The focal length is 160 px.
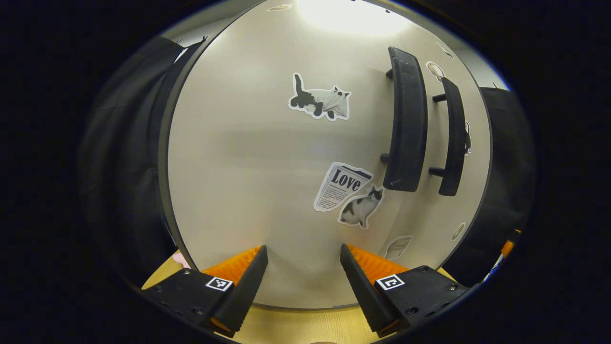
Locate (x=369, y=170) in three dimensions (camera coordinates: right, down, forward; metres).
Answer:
(0.059, -0.004, 0.131)

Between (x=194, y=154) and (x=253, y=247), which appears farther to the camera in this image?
(x=253, y=247)

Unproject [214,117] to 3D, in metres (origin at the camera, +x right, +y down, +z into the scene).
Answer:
(-0.082, -0.059, 0.111)

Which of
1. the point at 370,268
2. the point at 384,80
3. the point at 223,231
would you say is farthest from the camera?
the point at 223,231

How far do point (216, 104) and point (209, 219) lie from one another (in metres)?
0.13

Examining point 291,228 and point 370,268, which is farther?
point 291,228

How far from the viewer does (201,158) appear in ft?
0.39

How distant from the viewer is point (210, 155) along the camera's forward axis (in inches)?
4.70

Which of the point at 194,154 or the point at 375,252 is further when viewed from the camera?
the point at 375,252

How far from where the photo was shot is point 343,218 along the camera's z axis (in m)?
0.14

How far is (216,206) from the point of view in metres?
0.13

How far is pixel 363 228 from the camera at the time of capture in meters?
0.15

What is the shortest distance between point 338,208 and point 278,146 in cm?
8.3

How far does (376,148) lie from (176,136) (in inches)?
7.83

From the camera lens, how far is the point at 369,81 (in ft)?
0.36

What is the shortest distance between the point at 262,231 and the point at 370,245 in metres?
0.12

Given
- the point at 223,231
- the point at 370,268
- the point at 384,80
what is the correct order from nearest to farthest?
the point at 370,268 < the point at 384,80 < the point at 223,231

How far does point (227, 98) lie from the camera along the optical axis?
0.353 ft

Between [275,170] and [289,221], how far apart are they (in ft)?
0.19

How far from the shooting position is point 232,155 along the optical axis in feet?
0.40

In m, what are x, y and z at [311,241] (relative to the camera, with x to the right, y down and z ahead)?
(0.007, 0.078, 0.145)

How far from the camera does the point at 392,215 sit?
0.15m

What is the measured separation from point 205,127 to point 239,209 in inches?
3.69
